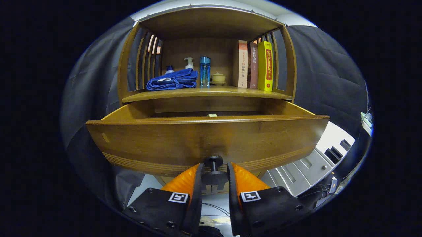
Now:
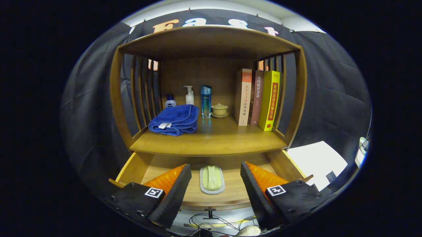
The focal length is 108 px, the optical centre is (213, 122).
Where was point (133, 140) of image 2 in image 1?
[128, 93]
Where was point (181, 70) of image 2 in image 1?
[182, 47]
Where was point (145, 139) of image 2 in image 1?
[141, 93]
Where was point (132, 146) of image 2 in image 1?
[126, 98]
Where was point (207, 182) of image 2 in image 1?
hidden
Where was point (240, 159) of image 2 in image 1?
hidden
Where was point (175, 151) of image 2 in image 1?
[173, 93]
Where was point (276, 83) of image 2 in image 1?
[269, 50]
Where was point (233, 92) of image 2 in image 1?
[231, 64]
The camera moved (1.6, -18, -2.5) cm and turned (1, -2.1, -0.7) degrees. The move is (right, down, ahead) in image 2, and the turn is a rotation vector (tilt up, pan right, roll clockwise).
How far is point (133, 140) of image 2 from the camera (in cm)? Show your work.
Match in image 1: (128, 93)
Lens distortion: too large to triangulate
Depth by eye ~ 30.0 cm
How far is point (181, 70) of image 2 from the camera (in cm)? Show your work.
Match in image 1: (182, 47)
Lens distortion: too large to triangulate
Depth by eye ~ 49.5 cm
